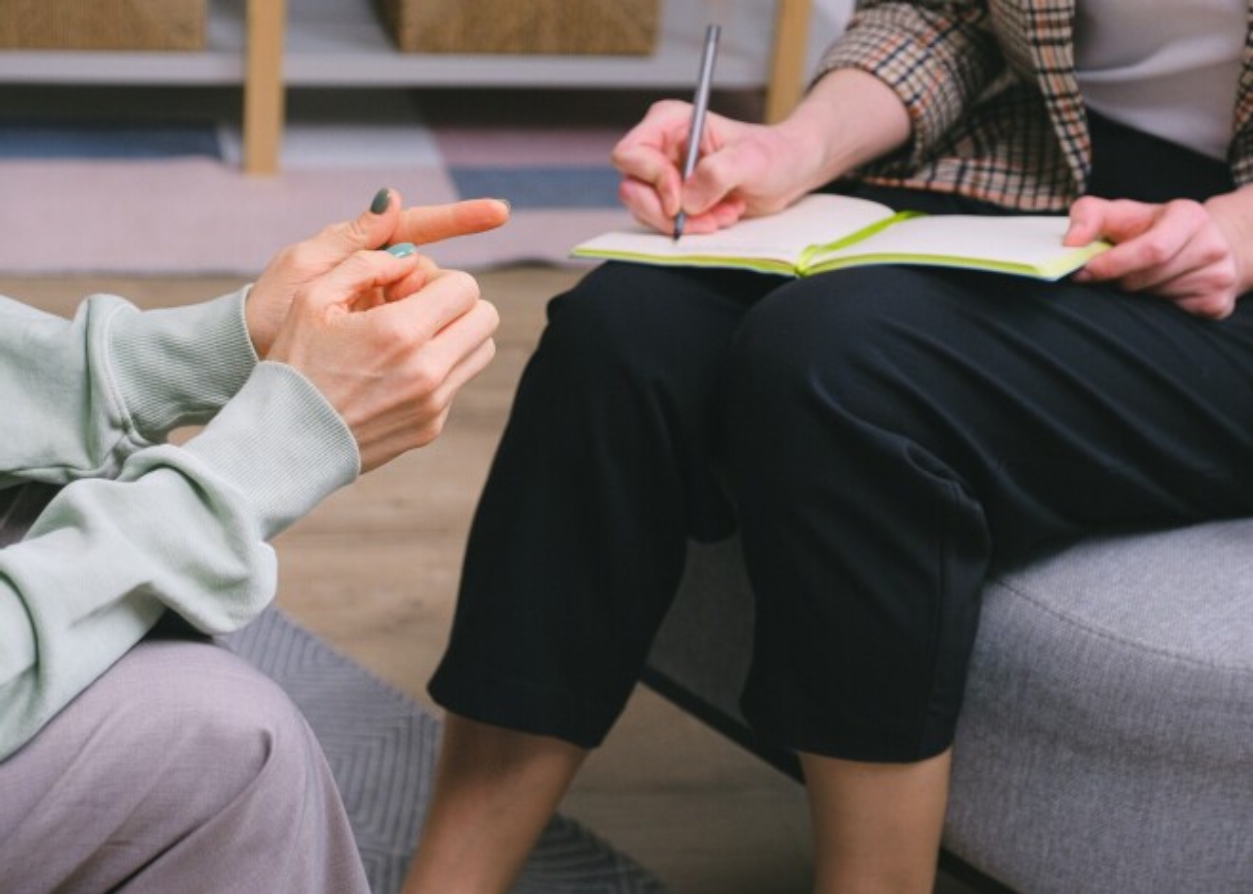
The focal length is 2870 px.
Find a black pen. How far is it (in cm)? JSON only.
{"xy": [699, 112], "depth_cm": 157.4}
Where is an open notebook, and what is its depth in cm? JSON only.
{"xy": [857, 240], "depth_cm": 155.1}
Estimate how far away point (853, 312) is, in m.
1.438
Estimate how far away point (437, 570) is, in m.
1.961
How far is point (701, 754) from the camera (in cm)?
177.6
